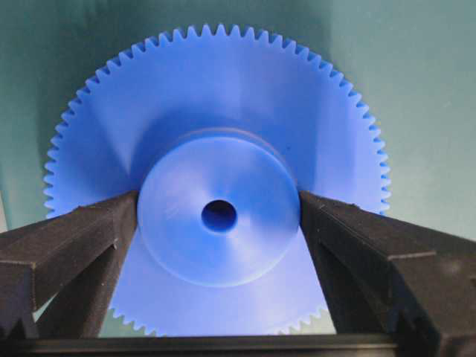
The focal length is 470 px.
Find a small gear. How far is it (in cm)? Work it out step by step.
Location: (219, 123)
Opposite edges: (131, 47), (310, 314)
Span in pixels = √((310 − 131)² + (314 − 47)²) = 321 px
Real span ≈ 12.6 cm
Depth = focal length × real span / span in pixels = 470 × 12.6 / 321 = 18.4 cm
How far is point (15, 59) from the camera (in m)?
0.175
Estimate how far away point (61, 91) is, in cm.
17.9
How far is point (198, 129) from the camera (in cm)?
17.2
